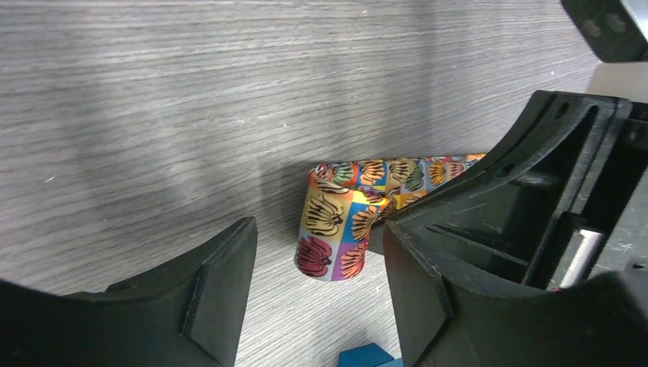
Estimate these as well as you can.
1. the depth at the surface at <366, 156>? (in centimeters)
About 19.5 cm
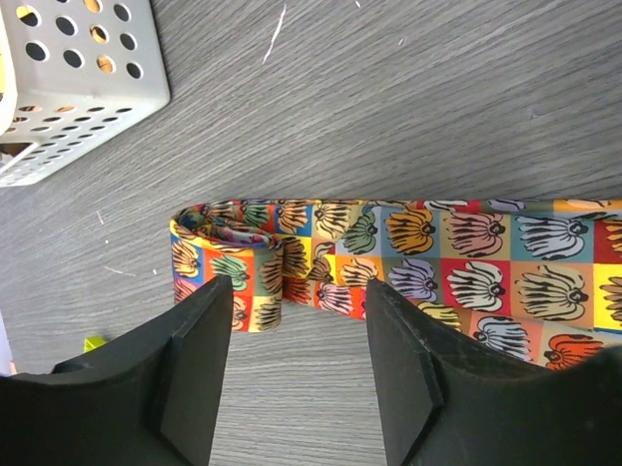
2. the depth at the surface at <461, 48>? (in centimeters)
About 14.8 cm
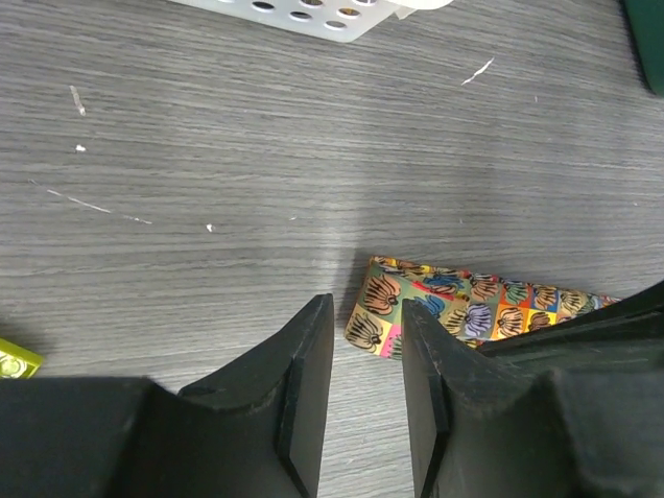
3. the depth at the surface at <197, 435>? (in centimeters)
About 4.5 cm
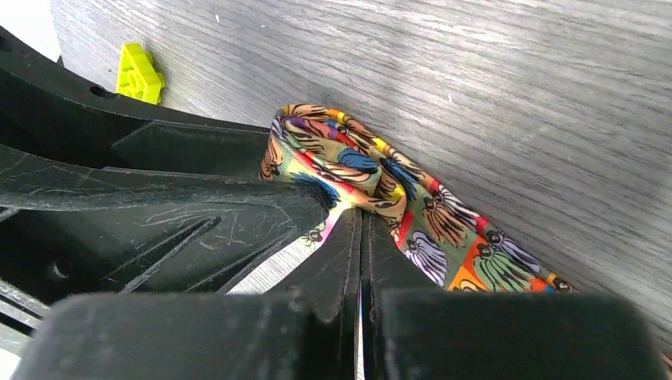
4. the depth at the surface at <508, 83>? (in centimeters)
About 10.9 cm
